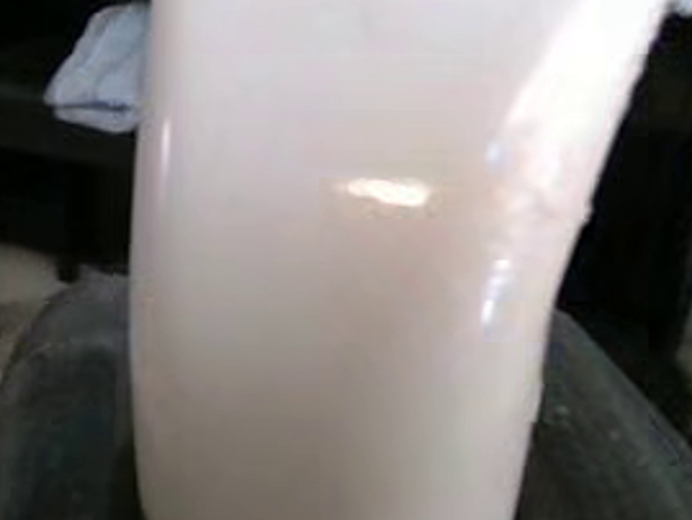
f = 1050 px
- the point at (158, 518) camera range: 6 cm
- the point at (75, 106) observed depth: 128 cm
- the point at (96, 104) z-depth: 127 cm
- the point at (212, 503) depth from viewpoint: 6 cm
- spatial distance the point at (212, 503) to the point at (96, 104): 127 cm
